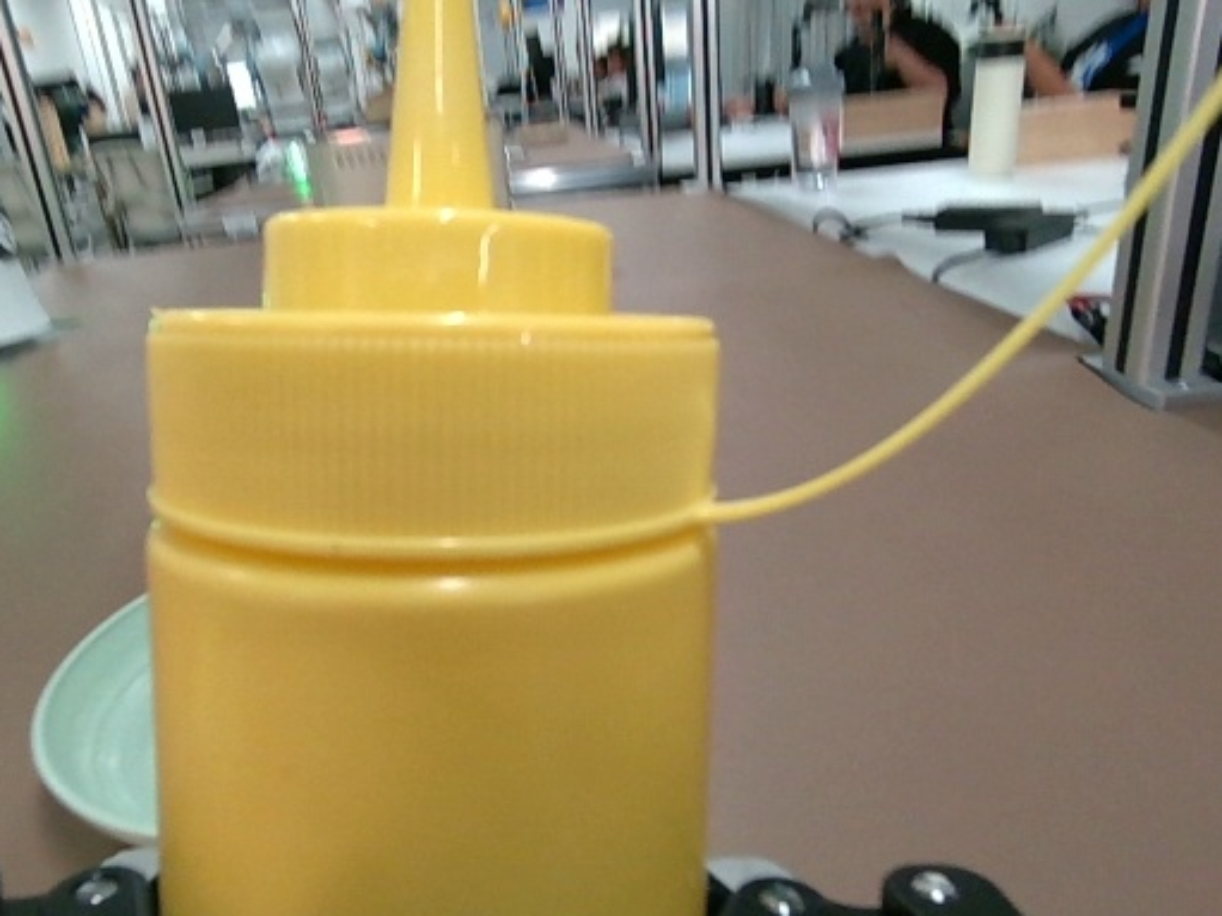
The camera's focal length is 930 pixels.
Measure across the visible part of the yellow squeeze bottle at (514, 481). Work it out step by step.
Real size: about 5.2 cm
Opposite edges: (154, 481), (709, 481)
Apparent size = 709 - 154 = 555 px
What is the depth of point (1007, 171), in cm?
149.9
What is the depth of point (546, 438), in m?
0.078
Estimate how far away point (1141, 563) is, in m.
0.388
